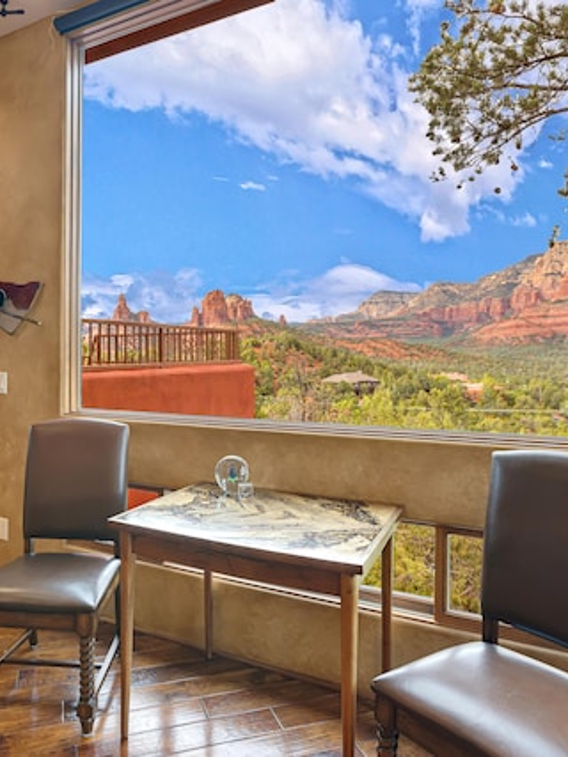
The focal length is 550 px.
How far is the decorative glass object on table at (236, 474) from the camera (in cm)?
222.5
